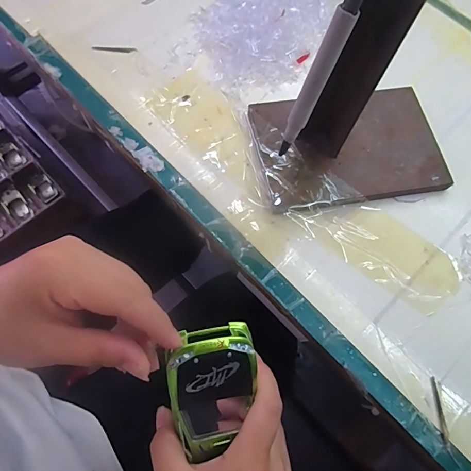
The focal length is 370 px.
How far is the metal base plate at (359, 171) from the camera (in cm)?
30.6
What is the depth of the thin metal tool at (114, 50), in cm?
34.7
